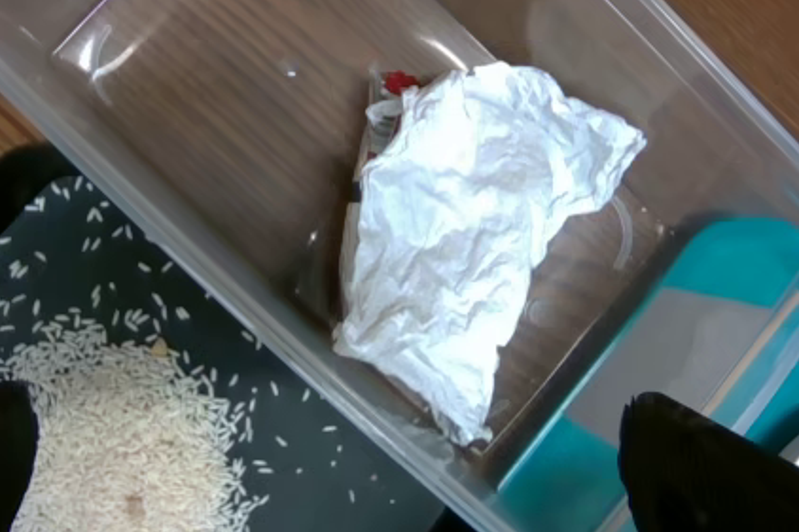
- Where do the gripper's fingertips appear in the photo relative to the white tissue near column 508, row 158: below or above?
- The gripper's fingertips appear below the white tissue near column 508, row 158 in the photo.
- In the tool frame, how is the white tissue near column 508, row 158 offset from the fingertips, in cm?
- Move the gripper 8.0 centimetres to the right, 3.2 centimetres down and 18.6 centimetres forward.
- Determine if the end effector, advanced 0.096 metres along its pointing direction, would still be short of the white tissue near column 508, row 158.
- Yes.
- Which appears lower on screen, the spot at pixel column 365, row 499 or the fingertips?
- The spot at pixel column 365, row 499 is lower in the picture.
